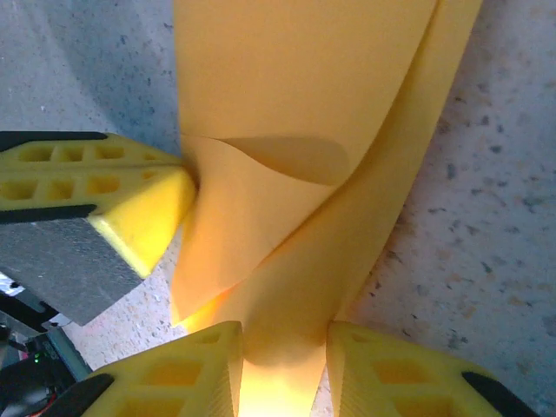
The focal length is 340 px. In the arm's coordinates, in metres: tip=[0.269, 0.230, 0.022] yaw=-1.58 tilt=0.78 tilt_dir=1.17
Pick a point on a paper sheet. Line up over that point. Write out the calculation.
Paper sheet: at (306, 284)
Where the gripper would land: (302, 327)
Gap right in the picture ≈ 0.001 m
Gap up in the picture ≈ 0.013 m
Picture right, in the arm's axes = (cos(yaw), sin(yaw)) = (cos(-1.58), sin(-1.58)) = (-0.009, -1.000)
Picture up, in the arm's axes = (-sin(yaw), cos(yaw)) = (1.000, -0.009)
Move = gap right × picture right + gap up × picture up = 0.001 × (-0.009, -1.000) + 0.013 × (1.000, -0.009) = (0.013, -0.001) m
New position = tip + move = (0.269, 0.230) + (0.013, -0.001) = (0.282, 0.229) m
Distance to move = √(0.013² + (-0.001)²) = 0.013 m
Lined up before the move (within 0.02 m)? 0.013 < 0.02, so yes
